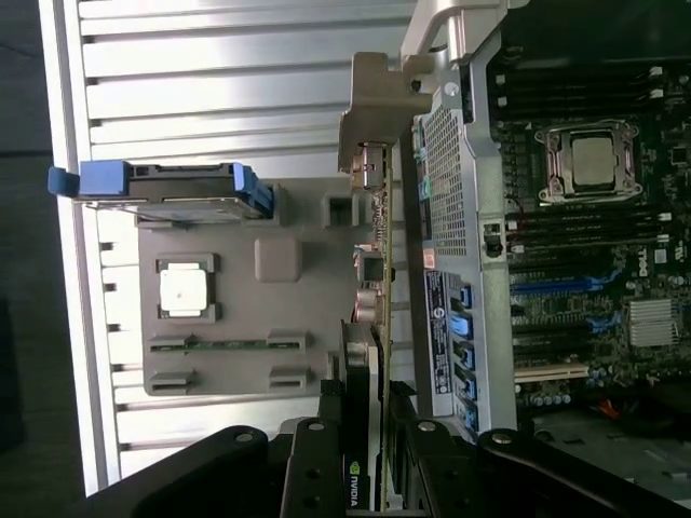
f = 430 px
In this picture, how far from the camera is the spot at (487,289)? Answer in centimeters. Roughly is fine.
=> 25 cm
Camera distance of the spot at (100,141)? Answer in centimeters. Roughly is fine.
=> 41 cm
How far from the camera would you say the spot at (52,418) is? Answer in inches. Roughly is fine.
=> 52 in
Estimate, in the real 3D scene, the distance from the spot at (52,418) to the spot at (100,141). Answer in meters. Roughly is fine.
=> 1.28 m
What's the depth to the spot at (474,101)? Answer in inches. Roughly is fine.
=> 10 in
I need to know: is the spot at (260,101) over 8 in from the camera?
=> yes
